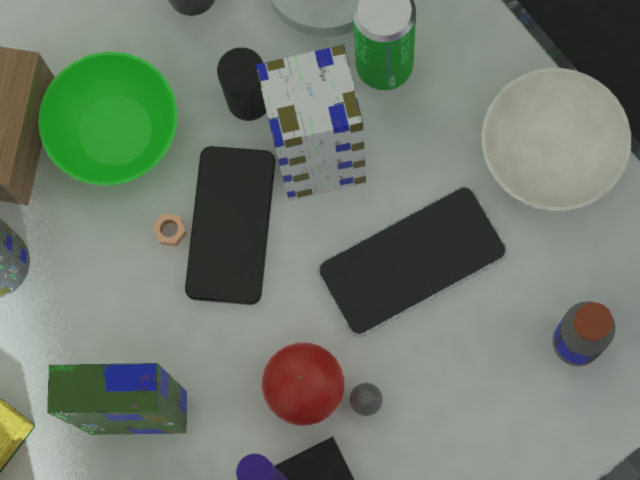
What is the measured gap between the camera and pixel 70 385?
1138 millimetres

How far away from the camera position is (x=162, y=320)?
132.5 centimetres

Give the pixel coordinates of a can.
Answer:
(384, 41)

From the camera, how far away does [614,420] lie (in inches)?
50.70

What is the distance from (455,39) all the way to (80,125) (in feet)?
1.16

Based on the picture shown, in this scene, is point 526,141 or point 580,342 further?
point 526,141

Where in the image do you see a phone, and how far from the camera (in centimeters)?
(230, 225), 133.3 centimeters

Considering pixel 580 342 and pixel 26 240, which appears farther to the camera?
pixel 26 240

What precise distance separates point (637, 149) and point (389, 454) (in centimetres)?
93.6

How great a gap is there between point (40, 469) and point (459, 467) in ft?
1.20

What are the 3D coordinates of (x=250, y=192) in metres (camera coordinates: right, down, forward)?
(-0.062, -0.043, 1.339)

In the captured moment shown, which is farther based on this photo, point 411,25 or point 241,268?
point 241,268

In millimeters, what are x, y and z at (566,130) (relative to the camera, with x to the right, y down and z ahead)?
(222, -99, 1343)

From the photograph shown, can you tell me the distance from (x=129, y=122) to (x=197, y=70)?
0.08 metres

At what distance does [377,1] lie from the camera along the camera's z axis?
4.070 feet

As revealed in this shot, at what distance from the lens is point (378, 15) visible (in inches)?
48.73

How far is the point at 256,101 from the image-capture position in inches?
51.88

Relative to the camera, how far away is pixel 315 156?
1225 mm

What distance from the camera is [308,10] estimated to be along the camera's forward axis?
135.9 cm
